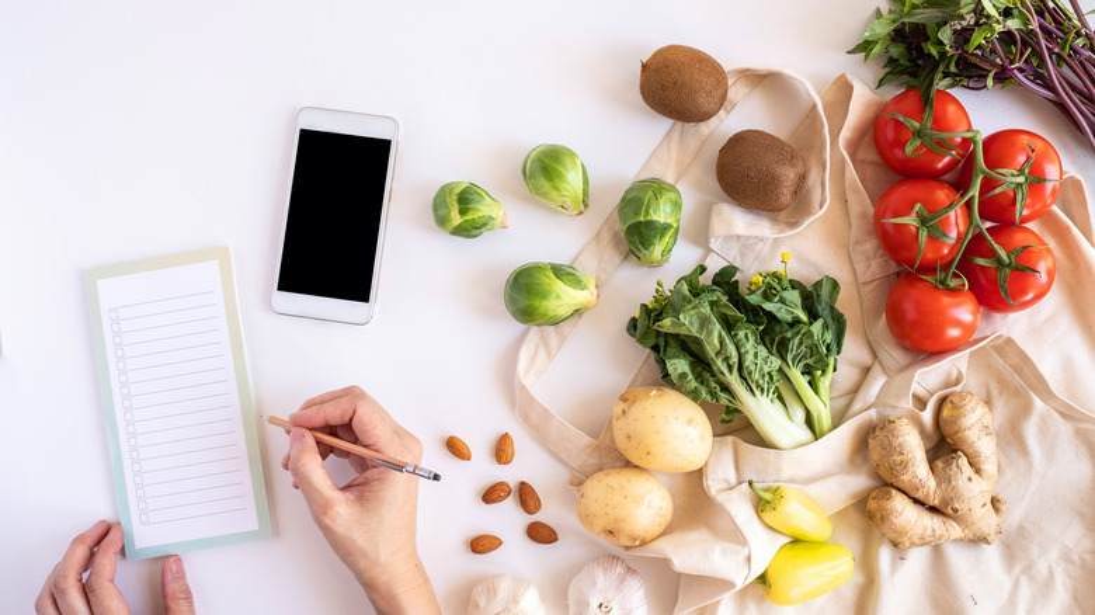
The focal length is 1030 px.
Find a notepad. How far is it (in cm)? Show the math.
Location: (178, 403)
Edges: (156, 260), (198, 546)
Span in pixels = sqrt((198 - 156)^2 + (546 - 260)^2) = 289 px
Real span: about 20.3 cm
Depth = focal length * real span / span in pixels = 1030 * 20.3 / 289 = 72.3 cm
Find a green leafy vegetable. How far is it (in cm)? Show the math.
Location: (748, 347)
Edges: (642, 305), (830, 384)
Span in pixels = sqrt((830 - 642)^2 + (384 - 305)^2) = 204 px
Real span: about 13.4 cm
Depth = focal length * real span / span in pixels = 1030 * 13.4 / 204 = 67.7 cm
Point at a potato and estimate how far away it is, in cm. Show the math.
Location: (661, 430)
Edges: (612, 406), (709, 452)
Span in pixels = sqrt((709 - 612)^2 + (452 - 406)^2) = 107 px
Real span: about 6.9 cm
Depth = focal length * real span / span in pixels = 1030 * 6.9 / 107 = 66.4 cm
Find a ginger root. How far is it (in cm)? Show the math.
Location: (939, 482)
Edges: (900, 548), (979, 399)
Span in pixels = sqrt((979 - 900)^2 + (548 - 399)^2) = 169 px
Real span: about 11.0 cm
Depth = focal length * real span / span in pixels = 1030 * 11.0 / 169 = 67.0 cm
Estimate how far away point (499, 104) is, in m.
0.727
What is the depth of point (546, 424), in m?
0.704
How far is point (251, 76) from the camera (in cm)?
73.7
